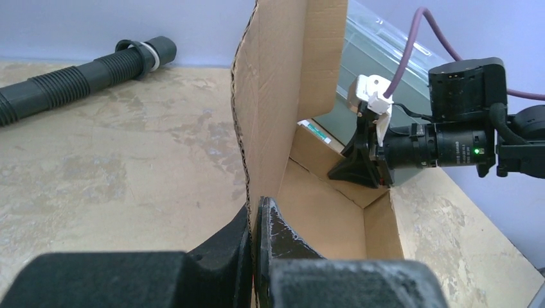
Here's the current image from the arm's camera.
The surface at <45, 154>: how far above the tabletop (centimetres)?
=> 0 centimeters.
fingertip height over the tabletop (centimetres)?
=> 24 centimeters.
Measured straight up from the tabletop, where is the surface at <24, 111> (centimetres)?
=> 2 centimeters.
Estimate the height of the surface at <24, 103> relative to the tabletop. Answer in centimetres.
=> 3 centimeters.
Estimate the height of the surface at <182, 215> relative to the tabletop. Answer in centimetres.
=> 0 centimeters.
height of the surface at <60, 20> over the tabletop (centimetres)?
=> 6 centimeters.
